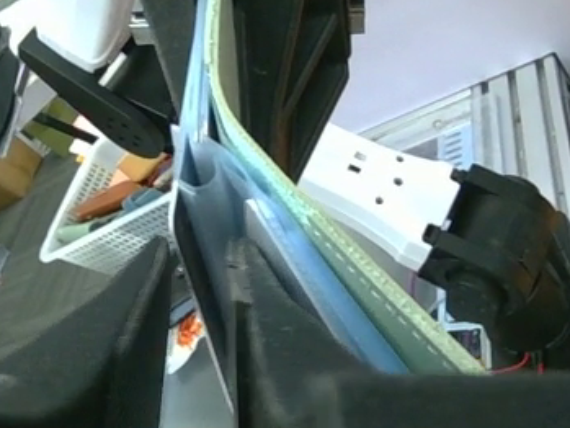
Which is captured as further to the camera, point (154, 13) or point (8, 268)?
point (8, 268)

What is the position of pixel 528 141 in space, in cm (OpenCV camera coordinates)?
(22.8, -7.0, 67.7)

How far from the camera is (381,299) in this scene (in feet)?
0.415

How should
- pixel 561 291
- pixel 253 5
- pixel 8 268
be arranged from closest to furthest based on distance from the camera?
pixel 253 5
pixel 561 291
pixel 8 268

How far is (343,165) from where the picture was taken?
1.567 ft

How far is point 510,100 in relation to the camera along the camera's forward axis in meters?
0.727

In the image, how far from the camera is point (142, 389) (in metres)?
0.095

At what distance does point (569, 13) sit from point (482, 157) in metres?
0.162

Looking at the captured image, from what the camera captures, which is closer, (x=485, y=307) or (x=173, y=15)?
(x=173, y=15)

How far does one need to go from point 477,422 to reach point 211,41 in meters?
0.131

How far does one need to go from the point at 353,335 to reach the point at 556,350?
0.445 m

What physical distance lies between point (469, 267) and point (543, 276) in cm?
7.3

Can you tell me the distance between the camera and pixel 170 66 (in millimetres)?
182

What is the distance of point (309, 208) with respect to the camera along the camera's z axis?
0.421 ft

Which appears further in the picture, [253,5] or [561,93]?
[561,93]

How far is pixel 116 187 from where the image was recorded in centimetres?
97.1

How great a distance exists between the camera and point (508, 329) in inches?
19.76

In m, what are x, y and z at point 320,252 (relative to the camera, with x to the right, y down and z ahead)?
(0.006, 0.007, 0.126)

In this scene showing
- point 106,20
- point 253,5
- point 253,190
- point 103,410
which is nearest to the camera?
point 103,410

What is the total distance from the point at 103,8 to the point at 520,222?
0.290m

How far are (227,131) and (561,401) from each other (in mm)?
108

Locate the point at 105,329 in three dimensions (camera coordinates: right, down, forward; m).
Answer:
(-0.024, 0.015, 0.092)

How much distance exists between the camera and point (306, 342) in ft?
0.298
